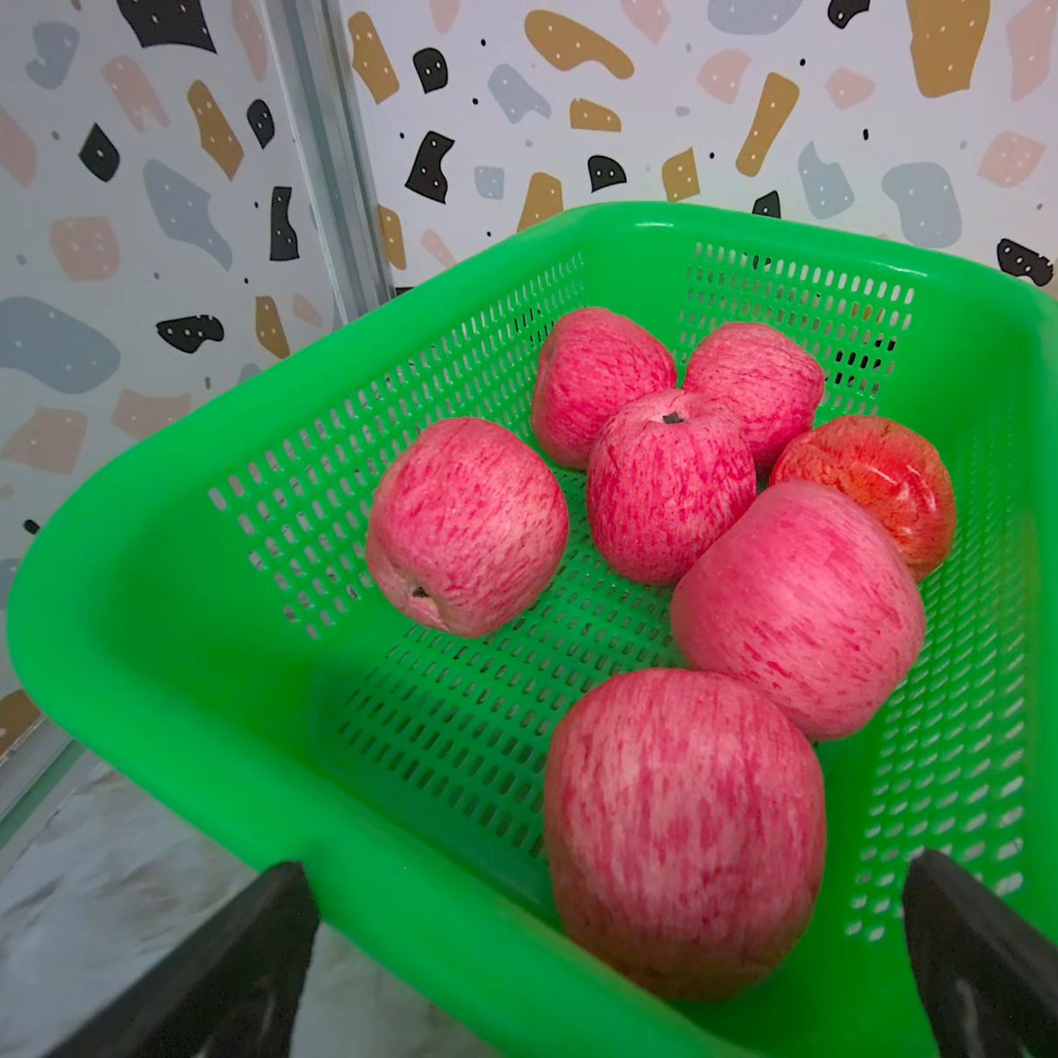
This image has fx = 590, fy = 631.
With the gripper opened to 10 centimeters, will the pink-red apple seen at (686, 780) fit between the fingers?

yes

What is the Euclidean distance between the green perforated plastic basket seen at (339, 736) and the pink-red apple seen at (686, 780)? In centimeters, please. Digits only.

14.9

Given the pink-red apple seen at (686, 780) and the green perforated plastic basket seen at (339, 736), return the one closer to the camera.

pink-red apple

